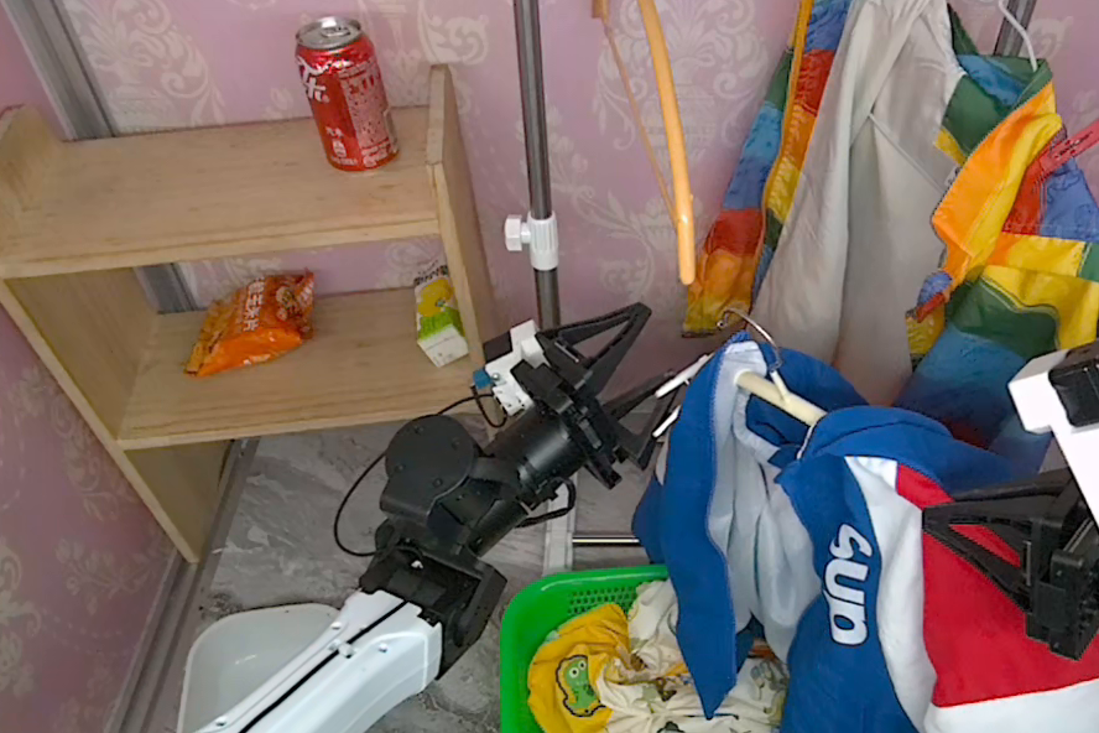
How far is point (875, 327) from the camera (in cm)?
89.2
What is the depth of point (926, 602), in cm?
55.5
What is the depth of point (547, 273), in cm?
85.6
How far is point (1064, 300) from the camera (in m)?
0.696
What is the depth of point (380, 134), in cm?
79.8
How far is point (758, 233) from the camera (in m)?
0.996
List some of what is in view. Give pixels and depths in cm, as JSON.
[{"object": "red soda can", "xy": [352, 107], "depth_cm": 76.8}]
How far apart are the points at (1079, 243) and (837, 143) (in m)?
0.242
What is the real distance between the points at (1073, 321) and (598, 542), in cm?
55.3
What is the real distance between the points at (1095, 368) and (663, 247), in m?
0.718
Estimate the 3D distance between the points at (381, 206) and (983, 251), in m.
0.500
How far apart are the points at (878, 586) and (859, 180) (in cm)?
45.6
